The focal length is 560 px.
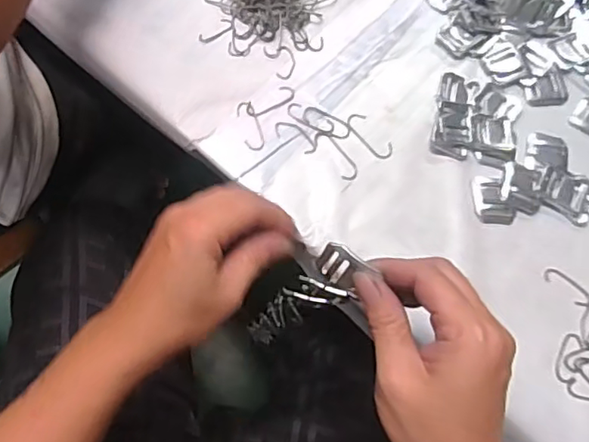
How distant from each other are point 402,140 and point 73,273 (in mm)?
303

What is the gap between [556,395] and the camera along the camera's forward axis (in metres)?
0.438

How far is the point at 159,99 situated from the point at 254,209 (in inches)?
6.71

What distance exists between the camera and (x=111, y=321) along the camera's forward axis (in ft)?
1.028

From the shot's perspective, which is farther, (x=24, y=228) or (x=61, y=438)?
(x=24, y=228)

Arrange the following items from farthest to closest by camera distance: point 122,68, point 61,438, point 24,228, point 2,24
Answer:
point 24,228 > point 122,68 > point 2,24 > point 61,438

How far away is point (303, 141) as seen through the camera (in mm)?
456

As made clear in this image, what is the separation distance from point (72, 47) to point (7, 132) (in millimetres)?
97

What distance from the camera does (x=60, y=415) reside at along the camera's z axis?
0.970 feet

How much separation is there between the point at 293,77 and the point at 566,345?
276 mm

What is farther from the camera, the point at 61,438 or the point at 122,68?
the point at 122,68

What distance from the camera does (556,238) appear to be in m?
0.467

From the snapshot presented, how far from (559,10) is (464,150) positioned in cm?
16.5

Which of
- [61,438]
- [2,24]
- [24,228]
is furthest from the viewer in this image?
[24,228]

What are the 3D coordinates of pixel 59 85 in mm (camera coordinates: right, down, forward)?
(-240, -137, 527)

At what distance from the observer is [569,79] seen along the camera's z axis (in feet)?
1.656

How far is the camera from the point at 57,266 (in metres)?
0.487

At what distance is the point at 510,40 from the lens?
0.506 metres

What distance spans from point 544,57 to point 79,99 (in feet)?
1.394

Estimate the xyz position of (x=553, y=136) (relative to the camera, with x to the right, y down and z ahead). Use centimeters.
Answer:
(20.4, -7.2, 49.2)

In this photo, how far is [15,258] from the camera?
549 millimetres

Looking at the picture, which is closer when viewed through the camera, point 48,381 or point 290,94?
point 48,381

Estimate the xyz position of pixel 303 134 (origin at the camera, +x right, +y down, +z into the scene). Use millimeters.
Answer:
(5, -72, 458)
